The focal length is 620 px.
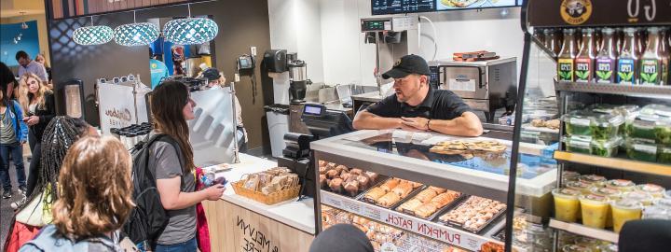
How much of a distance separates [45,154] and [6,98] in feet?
16.6

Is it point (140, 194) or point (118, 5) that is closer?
point (140, 194)

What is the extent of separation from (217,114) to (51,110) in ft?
10.2

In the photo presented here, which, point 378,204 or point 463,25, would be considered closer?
point 378,204

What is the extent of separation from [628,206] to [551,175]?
336 millimetres

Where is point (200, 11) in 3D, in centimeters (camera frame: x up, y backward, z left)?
(163, -884, 193)

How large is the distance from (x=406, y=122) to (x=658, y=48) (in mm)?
1640

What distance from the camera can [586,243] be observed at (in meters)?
2.43

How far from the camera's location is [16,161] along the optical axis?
24.7ft

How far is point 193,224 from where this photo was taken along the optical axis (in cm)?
330

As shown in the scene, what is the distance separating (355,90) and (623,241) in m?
6.51

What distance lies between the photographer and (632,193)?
2.29 meters

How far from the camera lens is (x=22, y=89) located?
7.35 meters

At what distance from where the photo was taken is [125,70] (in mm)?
8586

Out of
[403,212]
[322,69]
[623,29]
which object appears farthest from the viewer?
[322,69]

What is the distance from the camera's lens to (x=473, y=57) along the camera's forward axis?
20.7 feet

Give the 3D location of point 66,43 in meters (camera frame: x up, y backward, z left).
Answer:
(1.07, -7.97, 3.47)

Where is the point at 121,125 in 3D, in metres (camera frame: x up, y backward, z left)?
(0.00, -6.47, 2.24)

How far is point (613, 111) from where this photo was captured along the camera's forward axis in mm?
2377

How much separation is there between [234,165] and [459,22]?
10.9ft

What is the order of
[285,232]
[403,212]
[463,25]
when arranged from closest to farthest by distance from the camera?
[403,212] → [285,232] → [463,25]

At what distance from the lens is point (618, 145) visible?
2.28 meters

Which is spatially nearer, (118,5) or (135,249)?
(135,249)
